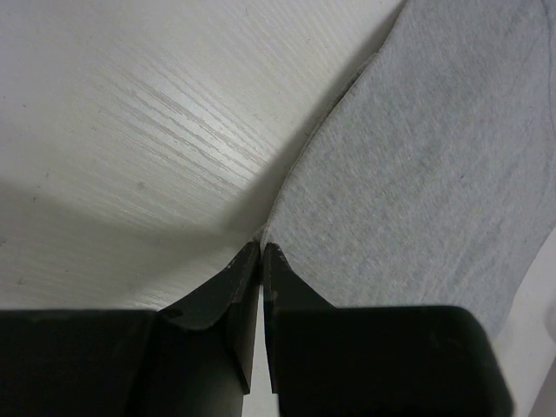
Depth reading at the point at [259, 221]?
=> 0.164 metres
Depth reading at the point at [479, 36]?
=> 0.218 metres
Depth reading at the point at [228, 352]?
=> 0.068 metres
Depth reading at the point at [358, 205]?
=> 0.189 metres
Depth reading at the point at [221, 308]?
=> 0.077 metres
